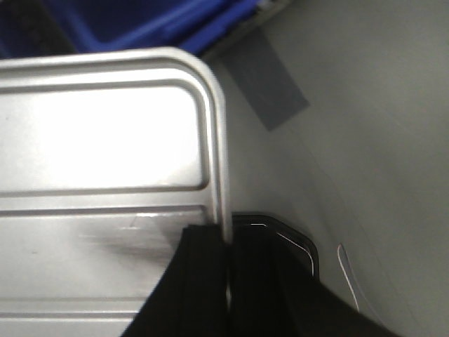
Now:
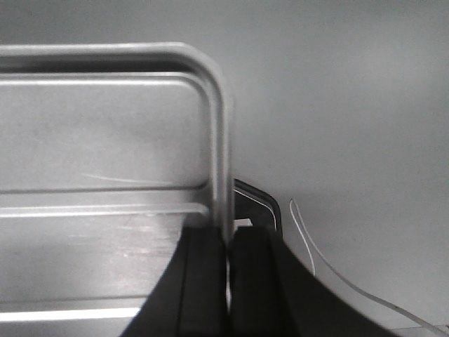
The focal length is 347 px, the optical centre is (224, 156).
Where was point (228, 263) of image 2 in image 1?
on the gripper
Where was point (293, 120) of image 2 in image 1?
[344, 165]
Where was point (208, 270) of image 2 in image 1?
on the gripper
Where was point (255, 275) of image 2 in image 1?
on the gripper
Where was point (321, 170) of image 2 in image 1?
[372, 220]
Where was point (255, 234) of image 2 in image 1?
on the gripper
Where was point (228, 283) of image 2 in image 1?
on the gripper
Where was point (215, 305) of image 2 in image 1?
on the gripper
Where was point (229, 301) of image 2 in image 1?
on the gripper
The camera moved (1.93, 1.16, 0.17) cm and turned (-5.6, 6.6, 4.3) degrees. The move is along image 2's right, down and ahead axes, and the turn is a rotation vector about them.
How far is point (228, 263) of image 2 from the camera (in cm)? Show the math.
Same point in image 1: it moves with the camera, so can't triangulate
Depth by eye ≈ 9.8 cm
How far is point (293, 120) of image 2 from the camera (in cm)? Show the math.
Same point in image 1: (344, 165)
Lens distortion: small
Without the rotation = (344, 165) rotated by (5.6, -6.6, -4.3) degrees = (300, 124)
Shift in x = 300 - 293 = 7 px, too small to triangulate
Depth by eye ≈ 96.7 cm
